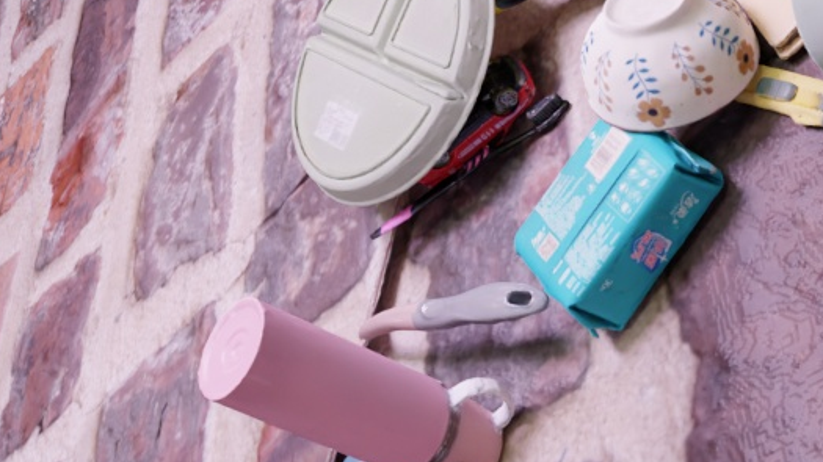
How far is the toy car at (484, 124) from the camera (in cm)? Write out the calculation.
Edges: (513, 55), (433, 185)
True span: about 11.5 cm
Apparent span = sqrt((513 - 433)^2 + (185 - 55)^2) = 153 px
Focal length: about 1440 px
Depth = focal length * true span / apparent span = 1440 * 11.5 / 153 = 108.2 cm
